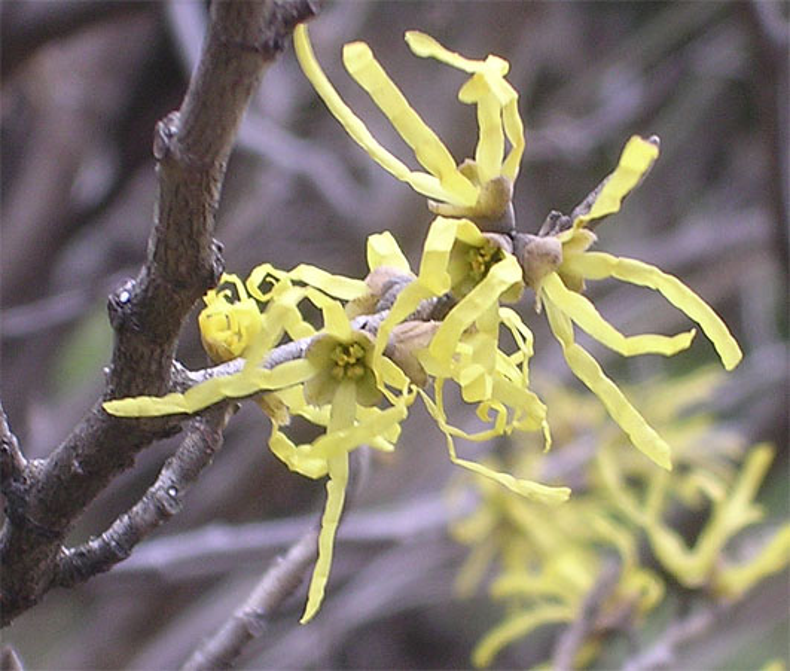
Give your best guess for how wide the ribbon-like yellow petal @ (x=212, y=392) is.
0.2 centimeters.
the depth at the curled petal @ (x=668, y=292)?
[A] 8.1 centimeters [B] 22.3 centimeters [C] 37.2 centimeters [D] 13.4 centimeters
D
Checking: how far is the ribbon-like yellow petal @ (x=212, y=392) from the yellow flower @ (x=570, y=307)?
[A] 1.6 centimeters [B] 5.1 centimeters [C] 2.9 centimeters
C
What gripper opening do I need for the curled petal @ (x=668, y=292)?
0.2 centimeters.
